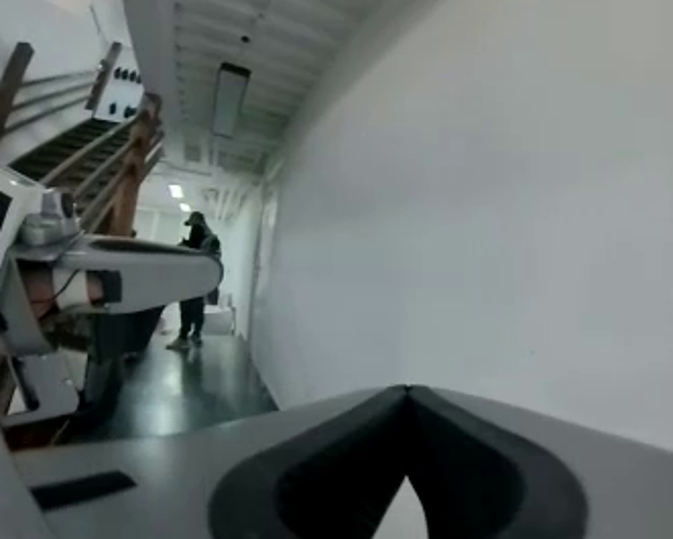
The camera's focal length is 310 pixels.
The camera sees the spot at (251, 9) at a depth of 158 cm.
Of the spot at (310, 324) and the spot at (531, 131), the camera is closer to the spot at (531, 131).
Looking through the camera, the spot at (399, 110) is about 103 cm away.
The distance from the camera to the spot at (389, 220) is 103 cm.
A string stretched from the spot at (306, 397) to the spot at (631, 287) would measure 173 cm.
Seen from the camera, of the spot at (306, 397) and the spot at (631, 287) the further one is the spot at (306, 397).
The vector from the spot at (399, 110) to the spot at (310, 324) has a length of 121 cm.
